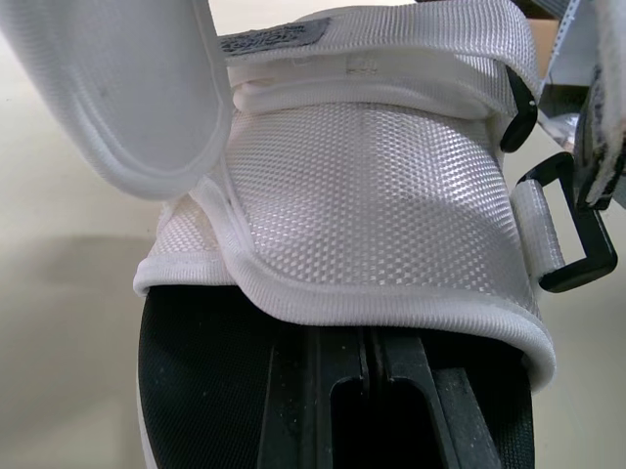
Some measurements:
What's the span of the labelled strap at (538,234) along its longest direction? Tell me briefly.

I'd put the labelled strap at (538,234) at 0.023 m.

